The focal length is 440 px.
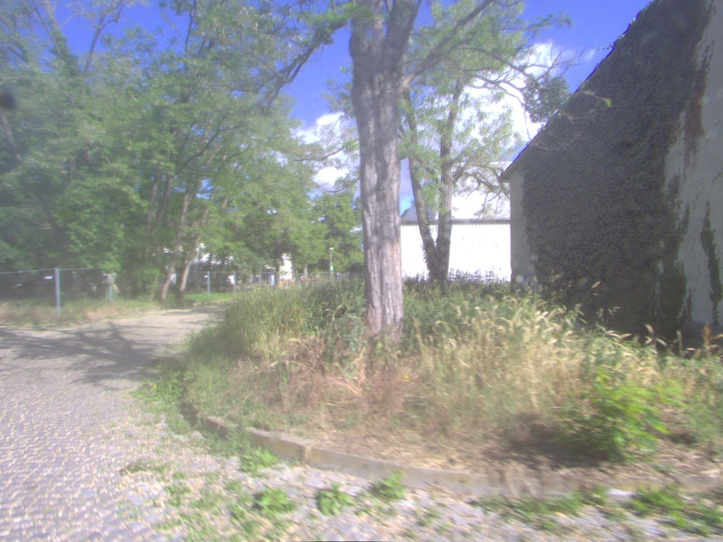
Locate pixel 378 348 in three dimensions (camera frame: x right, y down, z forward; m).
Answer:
(0.19, 0.85, 5.09)

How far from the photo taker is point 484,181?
55.8 feet

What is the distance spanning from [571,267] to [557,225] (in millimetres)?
1006

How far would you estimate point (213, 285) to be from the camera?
1417 inches

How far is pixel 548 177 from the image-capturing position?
11.2 meters

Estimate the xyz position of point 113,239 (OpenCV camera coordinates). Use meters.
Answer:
(-11.35, -1.39, 19.81)

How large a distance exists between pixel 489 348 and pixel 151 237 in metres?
21.0

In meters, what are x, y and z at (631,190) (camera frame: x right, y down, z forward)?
(4.67, -1.34, 7.95)

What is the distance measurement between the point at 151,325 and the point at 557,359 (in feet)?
45.0

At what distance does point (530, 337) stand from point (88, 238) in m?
20.4

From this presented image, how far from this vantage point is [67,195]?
1742 centimetres

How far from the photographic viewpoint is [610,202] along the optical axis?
8.91 meters

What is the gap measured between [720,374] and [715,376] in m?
0.25

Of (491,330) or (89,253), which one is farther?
(89,253)

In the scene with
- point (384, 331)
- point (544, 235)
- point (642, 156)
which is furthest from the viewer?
point (544, 235)

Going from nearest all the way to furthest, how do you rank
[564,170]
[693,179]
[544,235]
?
1. [693,179]
2. [564,170]
3. [544,235]

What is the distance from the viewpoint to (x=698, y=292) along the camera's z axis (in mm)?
6690

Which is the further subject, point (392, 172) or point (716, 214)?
point (716, 214)

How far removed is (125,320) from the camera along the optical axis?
16.8 metres

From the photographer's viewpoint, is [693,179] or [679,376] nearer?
[679,376]

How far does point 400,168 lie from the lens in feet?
16.7

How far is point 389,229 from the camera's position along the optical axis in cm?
513

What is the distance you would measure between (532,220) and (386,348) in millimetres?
9404
